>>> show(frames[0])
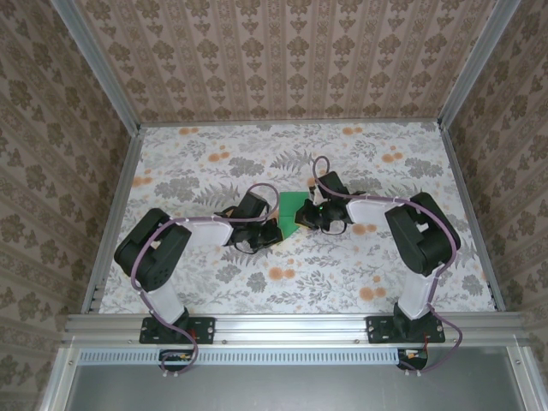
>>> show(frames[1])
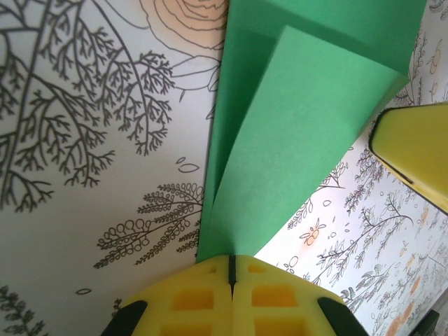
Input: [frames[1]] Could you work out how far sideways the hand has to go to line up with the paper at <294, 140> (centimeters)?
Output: right by 2.1 centimeters
